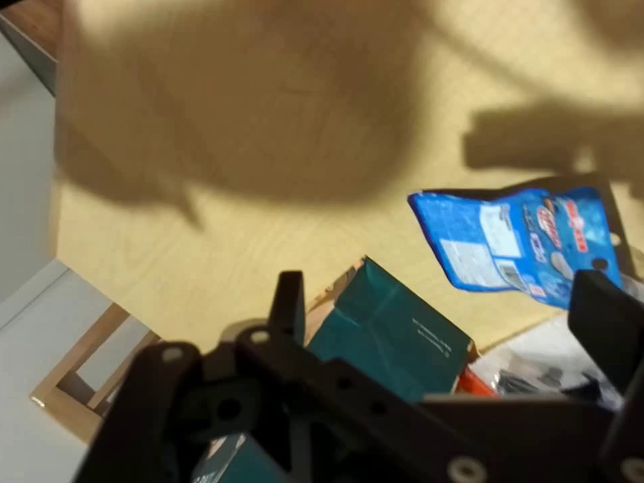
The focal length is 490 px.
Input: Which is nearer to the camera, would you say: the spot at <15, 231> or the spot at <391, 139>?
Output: The spot at <391, 139>
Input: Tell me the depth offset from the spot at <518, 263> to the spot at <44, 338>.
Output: Roughly 1.028m
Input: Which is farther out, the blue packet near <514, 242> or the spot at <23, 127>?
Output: The spot at <23, 127>
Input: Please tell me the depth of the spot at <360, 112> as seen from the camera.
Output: Roughly 0.293m
